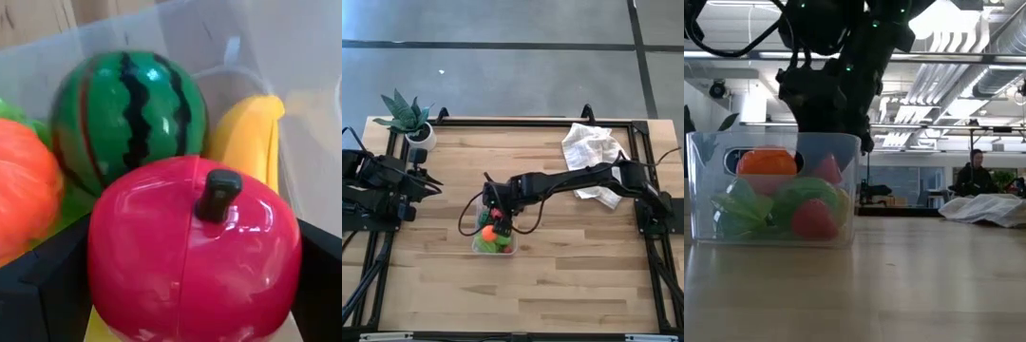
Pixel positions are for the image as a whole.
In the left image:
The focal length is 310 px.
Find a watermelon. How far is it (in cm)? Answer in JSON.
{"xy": [127, 112], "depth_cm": 8.9}
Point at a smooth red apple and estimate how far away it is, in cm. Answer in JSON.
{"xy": [195, 252], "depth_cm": 6.8}
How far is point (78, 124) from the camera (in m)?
0.092
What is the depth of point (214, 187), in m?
0.064
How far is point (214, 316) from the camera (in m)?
0.067
